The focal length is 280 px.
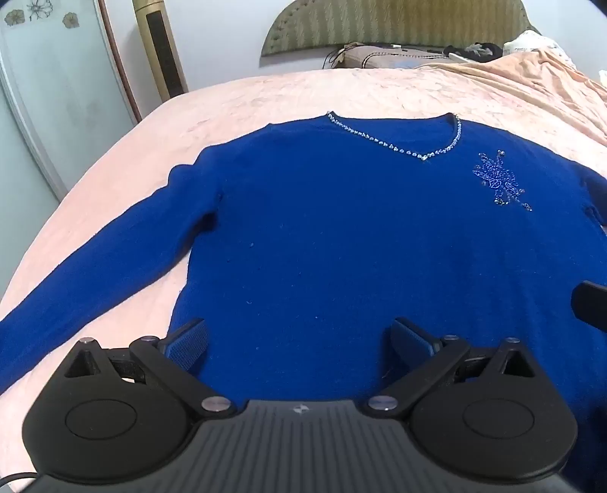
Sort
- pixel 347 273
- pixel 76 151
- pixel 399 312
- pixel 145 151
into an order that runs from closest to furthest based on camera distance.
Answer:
pixel 399 312 < pixel 347 273 < pixel 145 151 < pixel 76 151

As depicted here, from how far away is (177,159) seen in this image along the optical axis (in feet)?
1.160

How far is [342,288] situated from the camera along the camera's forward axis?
0.180m

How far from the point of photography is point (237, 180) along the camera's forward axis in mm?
277

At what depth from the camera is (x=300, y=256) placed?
7.98 inches

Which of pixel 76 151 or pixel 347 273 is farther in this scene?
pixel 76 151

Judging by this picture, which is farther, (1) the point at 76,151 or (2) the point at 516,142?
(1) the point at 76,151

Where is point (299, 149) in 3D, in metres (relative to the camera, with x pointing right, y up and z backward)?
(0.004, 0.111, -0.302)

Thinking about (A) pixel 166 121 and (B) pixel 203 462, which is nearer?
(B) pixel 203 462

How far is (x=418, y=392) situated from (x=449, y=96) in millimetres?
556

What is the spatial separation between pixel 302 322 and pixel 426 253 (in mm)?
100

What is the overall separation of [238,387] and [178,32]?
1.536m

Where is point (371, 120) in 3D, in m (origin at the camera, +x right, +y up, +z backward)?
(0.104, 0.178, -0.352)

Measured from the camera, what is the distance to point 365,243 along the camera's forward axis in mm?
202

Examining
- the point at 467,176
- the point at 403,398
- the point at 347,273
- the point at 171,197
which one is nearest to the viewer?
the point at 403,398

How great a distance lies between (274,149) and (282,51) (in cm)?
121.2

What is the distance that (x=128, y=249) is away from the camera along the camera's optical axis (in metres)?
0.234

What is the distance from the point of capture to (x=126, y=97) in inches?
45.77

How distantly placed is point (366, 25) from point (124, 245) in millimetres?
1501

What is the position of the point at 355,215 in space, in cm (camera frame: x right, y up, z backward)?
(4.7, 2.7, -22.3)

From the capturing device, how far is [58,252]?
0.258 m

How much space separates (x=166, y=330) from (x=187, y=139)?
1.081 feet

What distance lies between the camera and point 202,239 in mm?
228
